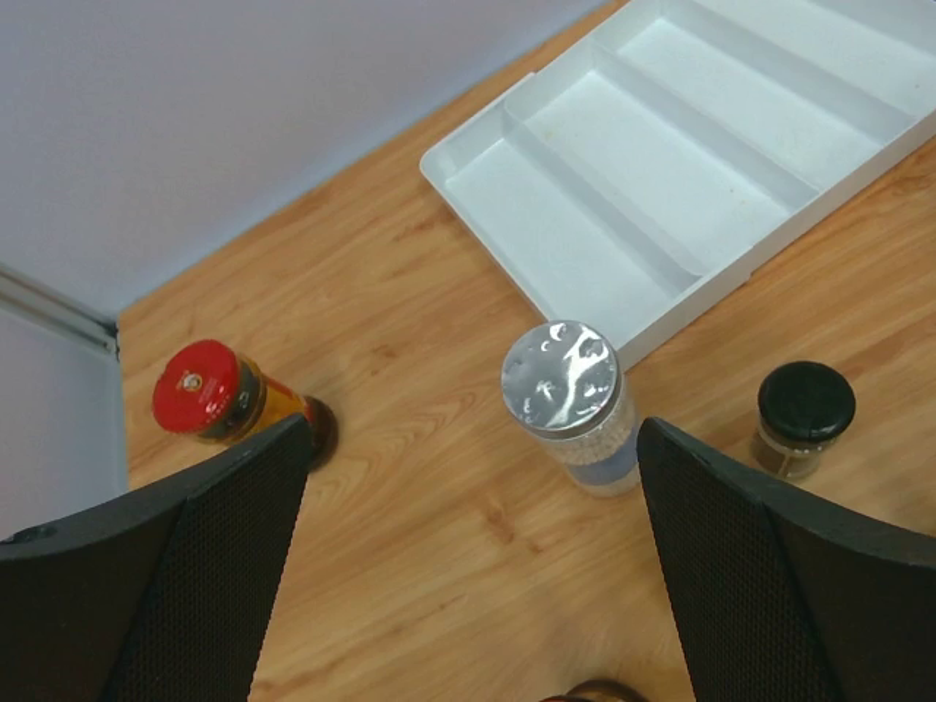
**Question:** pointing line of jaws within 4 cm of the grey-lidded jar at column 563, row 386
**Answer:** nope

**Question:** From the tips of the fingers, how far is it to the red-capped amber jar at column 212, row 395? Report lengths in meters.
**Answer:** Close to 0.273 m.

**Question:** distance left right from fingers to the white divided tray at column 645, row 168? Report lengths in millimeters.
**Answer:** 139 mm right, approximately.

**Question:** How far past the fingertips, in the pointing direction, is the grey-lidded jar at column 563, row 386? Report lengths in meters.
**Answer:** 0.080 m from the fingertips.

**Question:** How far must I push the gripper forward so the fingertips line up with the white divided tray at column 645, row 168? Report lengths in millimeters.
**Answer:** 345 mm forward.

